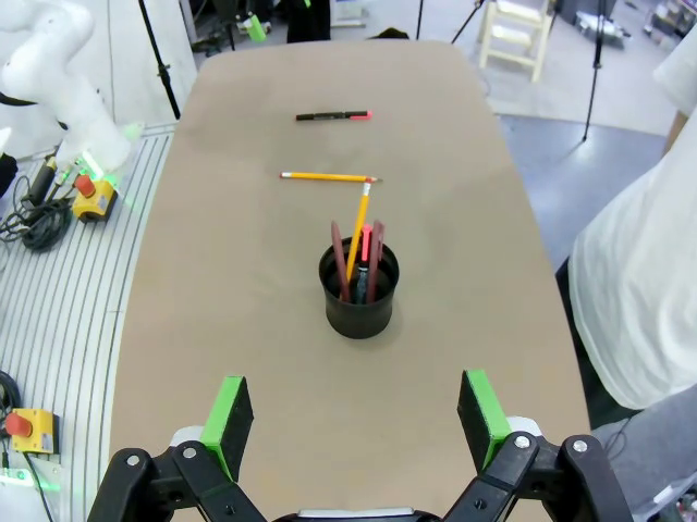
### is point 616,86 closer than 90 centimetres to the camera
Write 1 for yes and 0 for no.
0

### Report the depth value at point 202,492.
7.8 centimetres

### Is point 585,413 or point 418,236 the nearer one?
point 585,413

